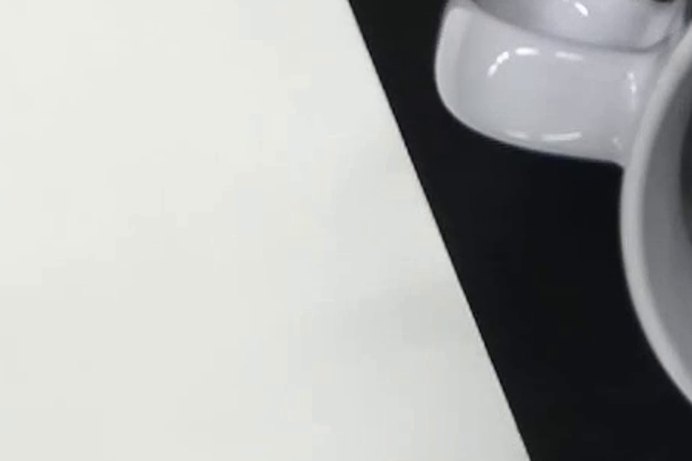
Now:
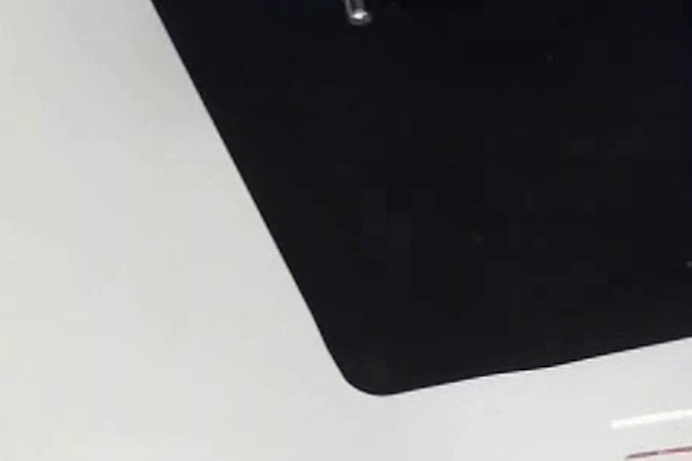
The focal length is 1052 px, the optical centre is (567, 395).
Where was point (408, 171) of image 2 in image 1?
out of view
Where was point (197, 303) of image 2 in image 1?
out of view
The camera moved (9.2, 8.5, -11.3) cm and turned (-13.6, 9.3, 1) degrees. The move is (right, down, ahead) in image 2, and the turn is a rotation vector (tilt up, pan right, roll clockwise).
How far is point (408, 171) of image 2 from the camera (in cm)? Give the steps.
In image 1: out of view, so can't triangulate
Depth by eye ≈ 43.1 cm
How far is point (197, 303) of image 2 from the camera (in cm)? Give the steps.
In image 1: out of view, so can't triangulate
Depth by eye ≈ 47.4 cm
